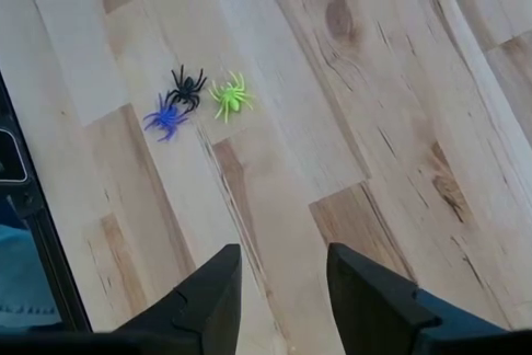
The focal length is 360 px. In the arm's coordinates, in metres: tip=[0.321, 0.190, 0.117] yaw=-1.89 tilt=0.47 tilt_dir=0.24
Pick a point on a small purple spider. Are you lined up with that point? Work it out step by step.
Small purple spider: pixel (166, 121)
Going straight down, the gripper lands at: (322, 232)
Error right in the image ≈ -0.109 m
Error up in the image ≈ 0.078 m
Image right, in the arm's axes = (cos(yaw), sin(yaw)) = (cos(-1.89), sin(-1.89)) = (-0.314, -0.949)
Image up, in the arm's axes = (-sin(yaw), cos(yaw)) = (0.949, -0.314)
Move = error right × image right + error up × image up = -0.109 × (-0.314, -0.949) + 0.078 × (0.949, -0.314) = (0.108, 0.079) m
Goal = tip + move = (0.321, 0.190) + (0.108, 0.079) = (0.429, 0.269) m
Length of the move = √(0.108² + 0.079²) = 0.134 m
Lined up (within 0.02 m)? 0.134 ≥ 0.02, so no
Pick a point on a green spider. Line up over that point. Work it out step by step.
Green spider: pixel (230, 96)
Going straight down, the gripper lands at: (322, 232)
Error right in the image ≈ -0.061 m
Error up in the image ≈ 0.092 m
Image right, in the arm's axes = (cos(yaw), sin(yaw)) = (cos(-1.89), sin(-1.89)) = (-0.314, -0.949)
Image up, in the arm's axes = (-sin(yaw), cos(yaw)) = (0.949, -0.314)
Move = error right × image right + error up × image up = -0.061 × (-0.314, -0.949) + 0.092 × (0.949, -0.314) = (0.106, 0.029) m
Goal = tip + move = (0.321, 0.190) + (0.106, 0.029) = (0.427, 0.219) m
Length of the move = √(0.106² + 0.029²) = 0.110 m
Lined up already (within 0.02 m)? 0.110 ≥ 0.02, so no
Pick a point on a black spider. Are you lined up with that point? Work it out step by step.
Black spider: pixel (186, 91)
Going straight down, the gripper lands at: (322, 232)
Error right in the image ≈ -0.094 m
Error up in the image ≈ 0.099 m
Image right, in the arm's axes = (cos(yaw), sin(yaw)) = (cos(-1.89), sin(-1.89)) = (-0.314, -0.949)
Image up, in the arm's axes = (-sin(yaw), cos(yaw)) = (0.949, -0.314)
Move = error right × image right + error up × image up = -0.094 × (-0.314, -0.949) + 0.099 × (0.949, -0.314) = (0.123, 0.058) m
Goal = tip + move = (0.321, 0.190) + (0.123, 0.058) = (0.444, 0.248) m
Length of the move = √(0.123² + 0.058²) = 0.136 m
Lined up (within 0.02 m)? 0.136 ≥ 0.02, so no
